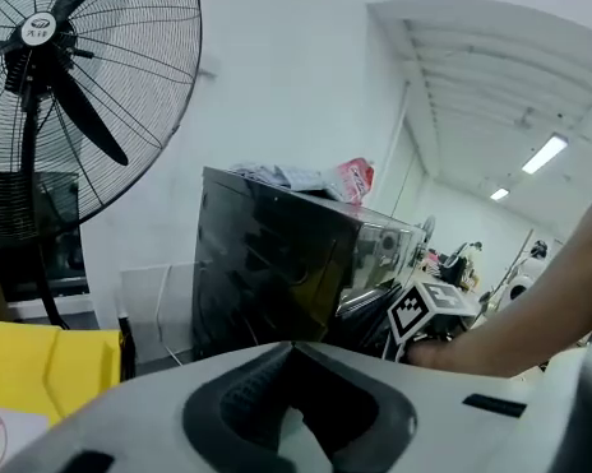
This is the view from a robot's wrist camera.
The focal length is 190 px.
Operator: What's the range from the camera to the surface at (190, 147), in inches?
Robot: 26.6 in
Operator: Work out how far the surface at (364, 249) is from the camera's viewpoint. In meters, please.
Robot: 0.222 m
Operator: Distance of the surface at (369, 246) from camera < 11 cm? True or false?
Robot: False
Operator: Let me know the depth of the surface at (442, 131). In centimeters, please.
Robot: 278.7 cm
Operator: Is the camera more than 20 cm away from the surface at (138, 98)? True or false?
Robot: True
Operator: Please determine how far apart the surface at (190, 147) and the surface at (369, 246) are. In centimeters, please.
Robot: 77.0 cm
